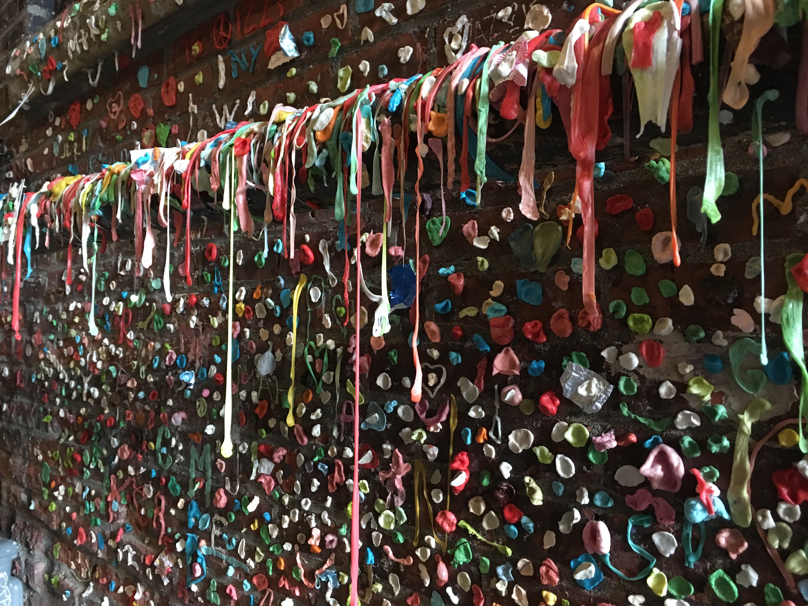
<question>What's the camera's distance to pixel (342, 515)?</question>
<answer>96 centimeters</answer>
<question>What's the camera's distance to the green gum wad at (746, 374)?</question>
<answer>65 centimeters</answer>
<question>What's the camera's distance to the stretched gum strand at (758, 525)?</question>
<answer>65 centimeters</answer>
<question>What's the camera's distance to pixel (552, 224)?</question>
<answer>76 centimeters</answer>
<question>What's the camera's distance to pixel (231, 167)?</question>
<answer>69 centimeters</answer>
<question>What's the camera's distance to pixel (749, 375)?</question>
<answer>65 centimeters</answer>
